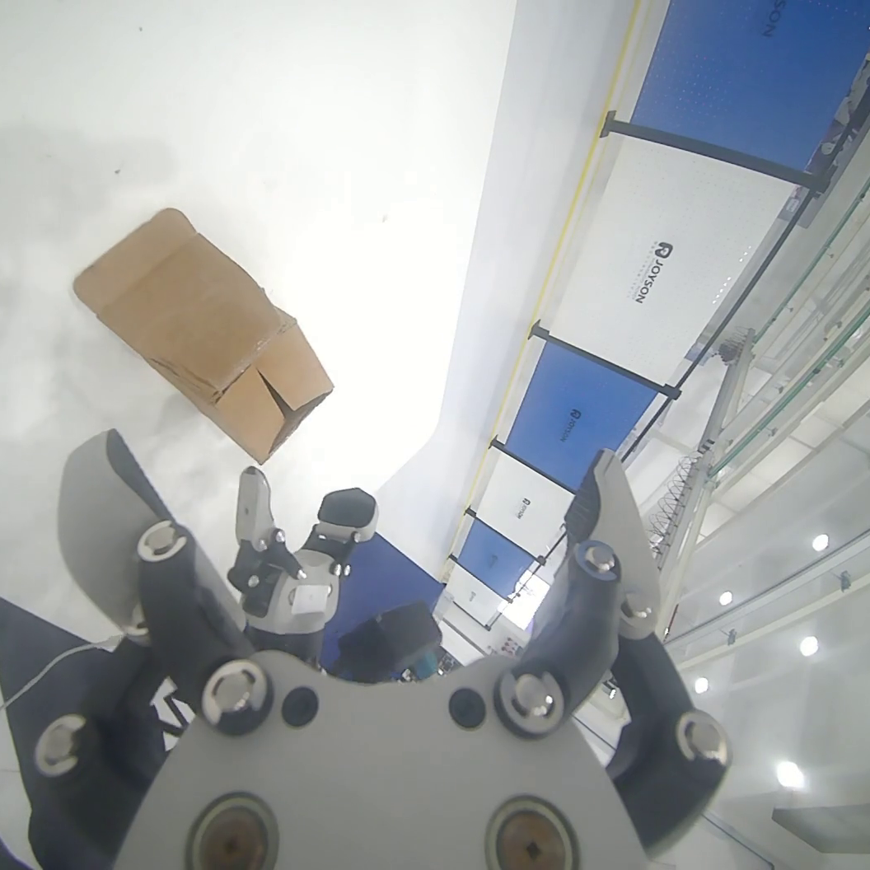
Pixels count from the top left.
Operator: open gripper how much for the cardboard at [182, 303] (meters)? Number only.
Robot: 0.079
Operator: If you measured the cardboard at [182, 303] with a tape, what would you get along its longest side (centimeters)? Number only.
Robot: 15.7
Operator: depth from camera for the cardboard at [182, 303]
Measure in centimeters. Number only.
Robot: 23.1
